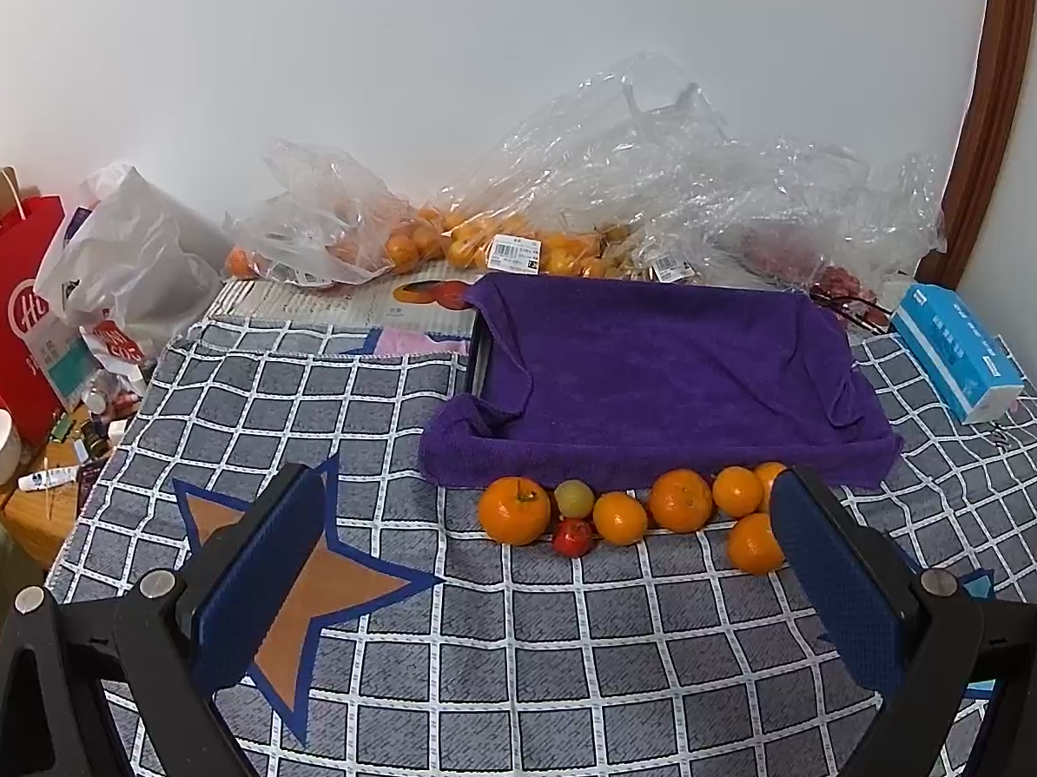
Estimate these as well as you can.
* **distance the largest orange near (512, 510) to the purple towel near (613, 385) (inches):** 6.4
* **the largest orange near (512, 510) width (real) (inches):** 1.7
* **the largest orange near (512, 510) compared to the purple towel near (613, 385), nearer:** largest orange
